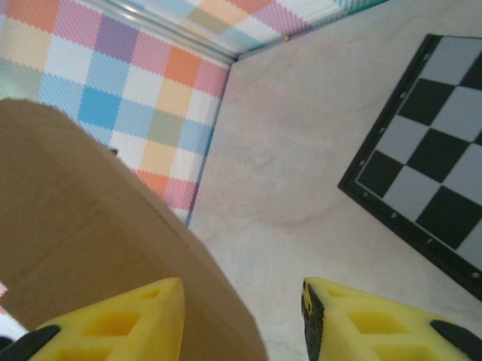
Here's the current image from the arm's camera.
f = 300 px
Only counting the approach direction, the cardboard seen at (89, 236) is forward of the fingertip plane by 1.8 cm.
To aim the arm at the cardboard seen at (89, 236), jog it 5.5 cm to the left and 0.8 cm up.
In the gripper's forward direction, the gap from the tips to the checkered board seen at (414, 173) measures 18.1 cm.
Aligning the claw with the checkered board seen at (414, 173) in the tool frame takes 16.2 cm to the right and 4.1 cm down.
